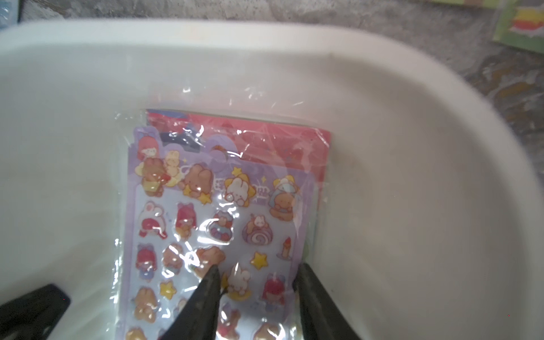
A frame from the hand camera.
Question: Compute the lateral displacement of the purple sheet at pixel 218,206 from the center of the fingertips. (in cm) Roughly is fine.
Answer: Left 2 centimeters.

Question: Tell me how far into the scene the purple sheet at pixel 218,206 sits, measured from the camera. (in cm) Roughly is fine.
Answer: Approximately 10 centimeters.

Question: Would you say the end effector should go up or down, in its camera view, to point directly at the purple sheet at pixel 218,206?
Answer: Up.

